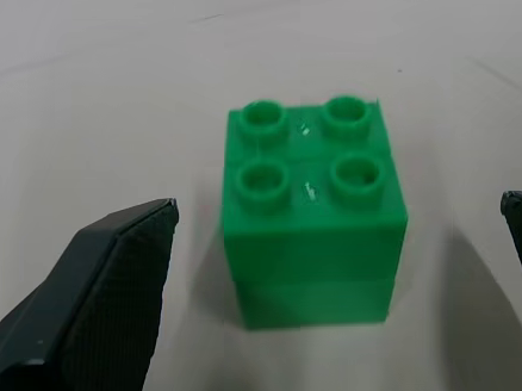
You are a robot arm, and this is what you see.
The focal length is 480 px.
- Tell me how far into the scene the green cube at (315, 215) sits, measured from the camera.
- Around 3.5 inches.
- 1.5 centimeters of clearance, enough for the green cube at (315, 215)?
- nope
